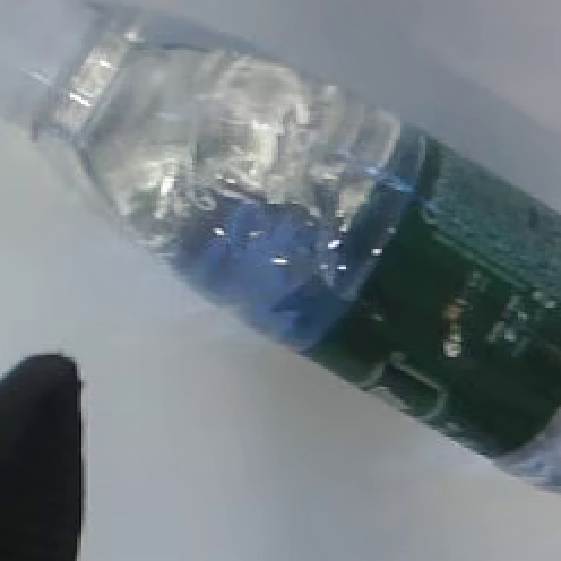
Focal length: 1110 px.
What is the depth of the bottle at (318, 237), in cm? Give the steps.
Real size ≈ 5.7 cm
Edges: (265, 334), (389, 113)
Size in the image = √((389 - 265)² + (334 - 113)²) = 253 px
Depth = focal length · real size / size in the image = 1110 · 5.7 / 253 = 25.0 cm
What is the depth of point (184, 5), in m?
0.289
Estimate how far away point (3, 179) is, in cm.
27.9
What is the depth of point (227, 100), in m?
0.246
